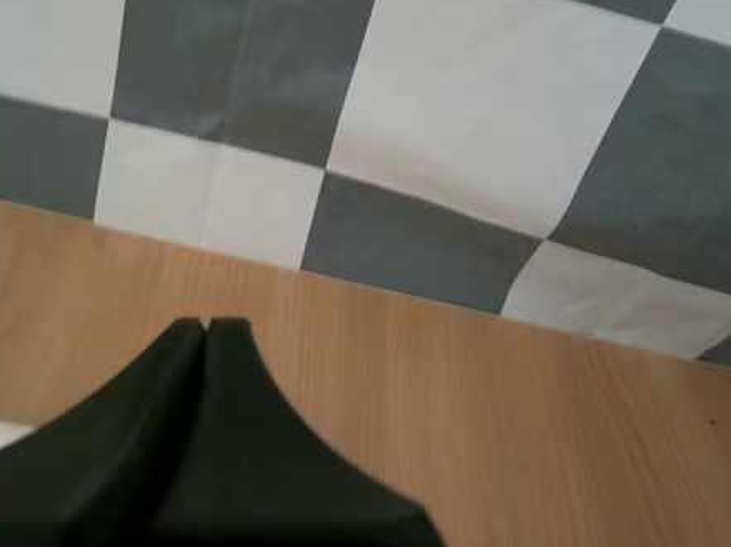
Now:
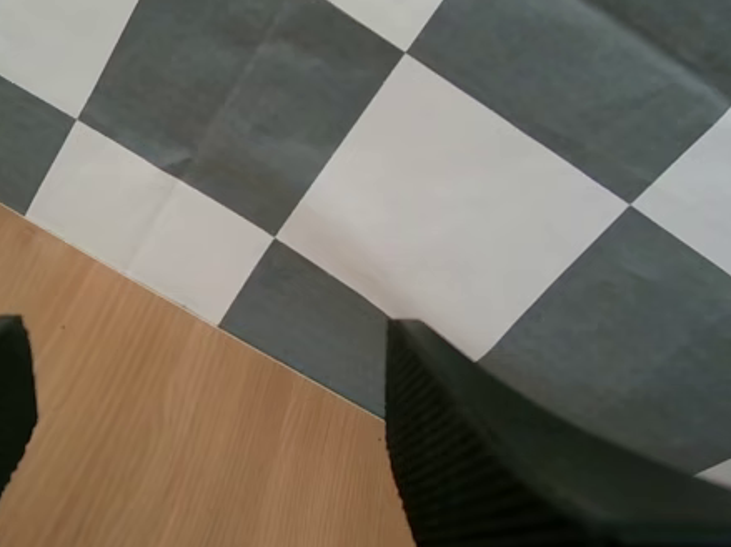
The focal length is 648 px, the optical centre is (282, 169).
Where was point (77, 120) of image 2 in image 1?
[110, 119]
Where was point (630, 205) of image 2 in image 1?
[662, 26]
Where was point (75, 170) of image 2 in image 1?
[124, 165]
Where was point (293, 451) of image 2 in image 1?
[404, 362]
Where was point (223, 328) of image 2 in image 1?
[306, 269]
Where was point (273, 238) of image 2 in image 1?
[324, 171]
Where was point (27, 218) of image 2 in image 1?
[96, 223]
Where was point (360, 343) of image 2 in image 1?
[438, 245]
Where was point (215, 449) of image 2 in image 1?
[328, 379]
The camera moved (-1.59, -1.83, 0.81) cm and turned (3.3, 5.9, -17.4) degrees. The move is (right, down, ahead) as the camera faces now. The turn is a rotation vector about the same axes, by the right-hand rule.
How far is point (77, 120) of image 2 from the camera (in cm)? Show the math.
Same point in image 1: (110, 119)
Lens distortion: small
With the camera's turn undone = (110, 119) rotated by (-3.3, -5.9, 17.4) degrees = (57, 94)
Disparity in y = 94 - 120 = -26 px
Pixels from centre = 94 - 169 = -75 px
Depth = (focal length · move down - pixels from centre · move ahead) / disparity = (648 · (-1.83) - (-75) · 0.81) / (-26) = (-1185.84 - (-60.75)) / (-26) = -1125.09 / (-26) = 43.3 cm
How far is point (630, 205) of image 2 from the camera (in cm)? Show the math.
Same point in image 1: (662, 26)
Lens distortion: small
With the camera's turn undone = (662, 26) rotated by (-3.3, -5.9, 17.4) degrees = (594, 174)
Disparity in x = 594 - 630 = -36 px
Pixels from centre = 594 - 282 = 312 px
Depth = (focal length · move right - pixels from centre · move ahead) / disparity = (648 · (-1.59) - 312 · 0.81) / (-36) = (-1030.32 - 252.72) / (-36) = -1283.04 / (-36) = 35.6 cm
